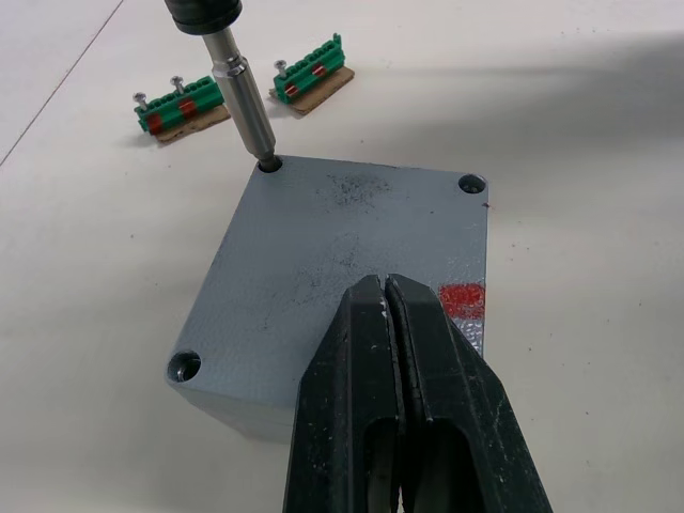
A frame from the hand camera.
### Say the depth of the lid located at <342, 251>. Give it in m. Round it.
0.11 m

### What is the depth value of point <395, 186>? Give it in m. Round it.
0.12 m

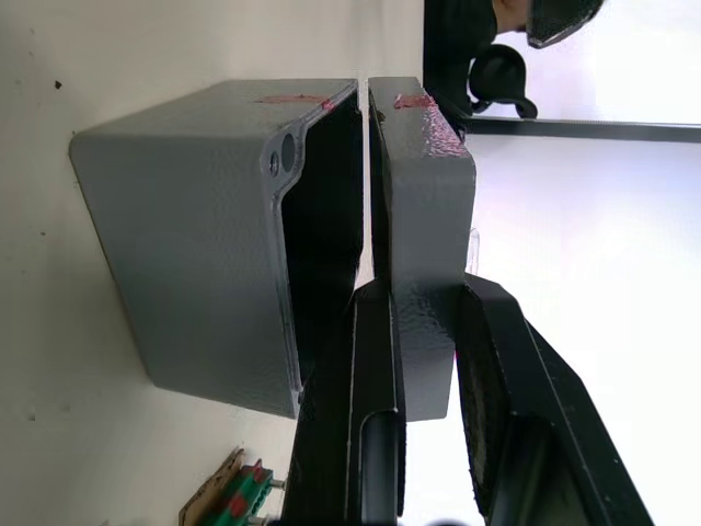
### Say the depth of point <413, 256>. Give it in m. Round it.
0.08 m

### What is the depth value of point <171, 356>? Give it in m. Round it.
0.10 m

